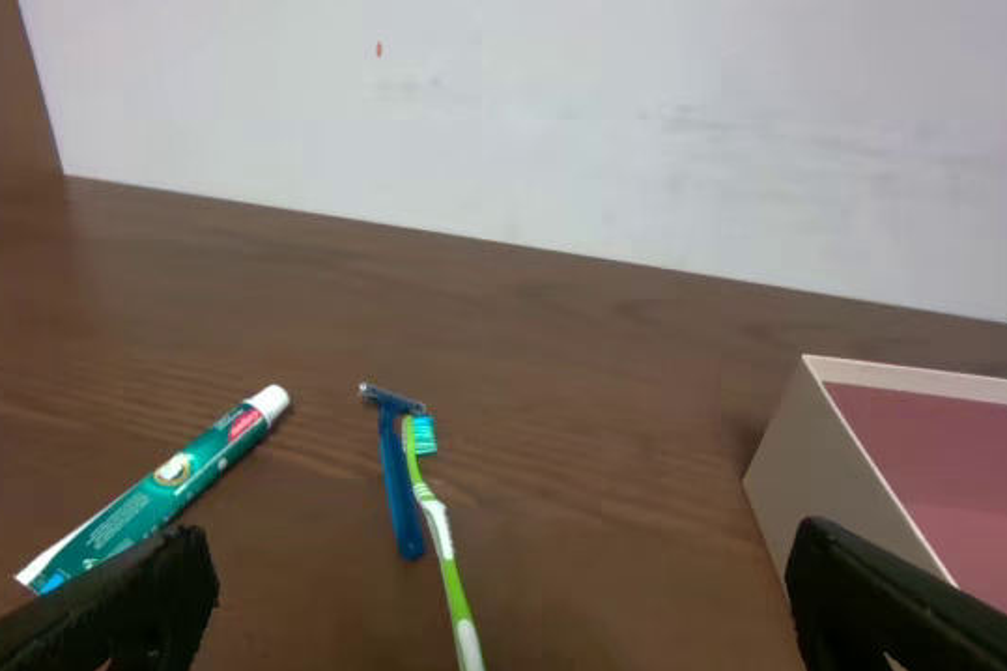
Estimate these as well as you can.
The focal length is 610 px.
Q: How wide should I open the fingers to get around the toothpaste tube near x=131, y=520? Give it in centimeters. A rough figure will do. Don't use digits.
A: Two centimetres
